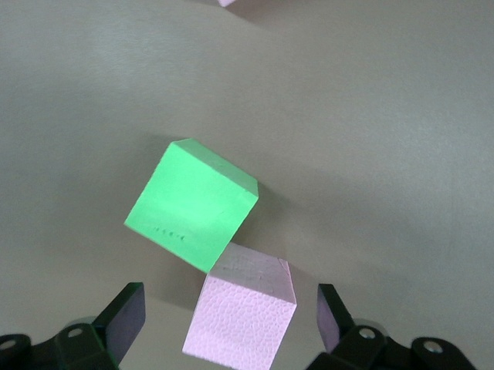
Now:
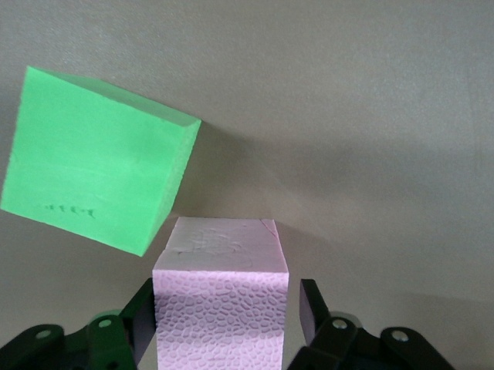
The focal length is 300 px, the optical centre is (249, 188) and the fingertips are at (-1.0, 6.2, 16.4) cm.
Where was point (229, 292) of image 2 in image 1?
[253, 306]
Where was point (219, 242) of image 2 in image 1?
[250, 268]
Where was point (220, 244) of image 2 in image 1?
[251, 270]
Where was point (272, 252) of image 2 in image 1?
[286, 286]
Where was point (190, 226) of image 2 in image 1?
[231, 249]
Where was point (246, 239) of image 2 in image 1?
[268, 271]
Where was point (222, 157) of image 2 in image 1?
[265, 209]
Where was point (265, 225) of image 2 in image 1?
[281, 264]
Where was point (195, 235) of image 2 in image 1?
[234, 257]
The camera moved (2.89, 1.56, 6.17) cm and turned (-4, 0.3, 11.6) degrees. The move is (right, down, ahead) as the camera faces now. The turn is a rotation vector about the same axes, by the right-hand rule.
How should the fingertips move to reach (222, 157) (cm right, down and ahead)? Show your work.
In image 1: (265, 209)
Lens distortion: small
Corrected for the turn = (265, 209) rotated by (4, -0.3, -11.6) degrees = (265, 185)
Parallax in x = 265 - 222 = 43 px
Pixels from centre = 265 - 249 = 16 px
Depth = (focal length * move right - pixels from centre * move ahead) / parallax = (300 * 2.89 - 16 * 6.17) / 43 = (867 - 98.72) / 43 = 768.28 / 43 = 17.9 cm
Right of the camera = (x - centre x) * depth / focal length = (222 - 249) * 17.9 / 300 = -1.6 cm
Down from the camera = (y - centre y) * depth / focal length = (157 - 188) * 17.9 / 300 = -1.8 cm
Offset = (right, down, depth) - fingertips = (-1.6, -1.8, 17.9) - (-1.0, 6.2, 16.4) = (-0.6, -8.0, 1.5) cm
Between the fingers? no
